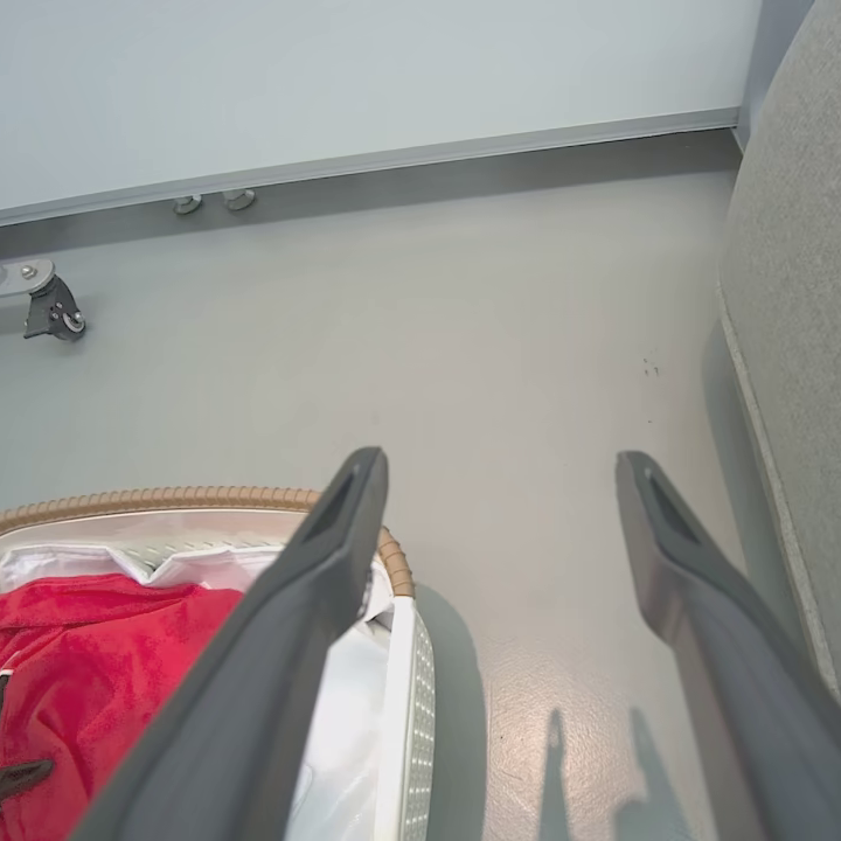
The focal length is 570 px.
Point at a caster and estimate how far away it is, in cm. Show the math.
Location: (47, 311)
Opposite edges: (54, 337), (57, 277)
Size in pixels = √((57 - 54)² + (337 - 277)²) = 60 px
True size ≈ 6.4 cm
Distance = focal length · true size / size in pixels = 570 · 6.4 / 60 = 60.8 cm
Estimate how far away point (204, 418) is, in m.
0.531
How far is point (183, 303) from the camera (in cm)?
62.3
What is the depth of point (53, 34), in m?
0.487
